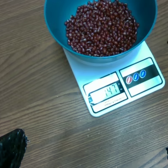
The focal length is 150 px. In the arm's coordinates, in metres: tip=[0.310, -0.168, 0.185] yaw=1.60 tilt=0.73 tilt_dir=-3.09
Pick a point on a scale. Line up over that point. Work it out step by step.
Scale: pixel (125, 88)
Spot straight below the gripper: (100, 130)
Offset right in the picture ≈ 0.044 m
Offset up in the picture ≈ 0.076 m
Picture right, in the arm's axes = (cos(yaw), sin(yaw)) = (cos(1.60), sin(1.60)) = (-0.029, 1.000)
Picture up, in the arm's axes = (-sin(yaw), cos(yaw)) = (-1.000, -0.029)
Move = offset right × picture right + offset up × picture up = 0.044 × (-0.029, 1.000) + 0.076 × (-1.000, -0.029) = (-0.077, 0.042) m
New position = tip + move = (0.310, -0.168) + (-0.077, 0.042) = (0.233, -0.126) m
Length of the move = √((-0.077)² + 0.042²) = 0.088 m
Lined up to begin with (within 0.02 m)? 0.088 ≥ 0.02, so no
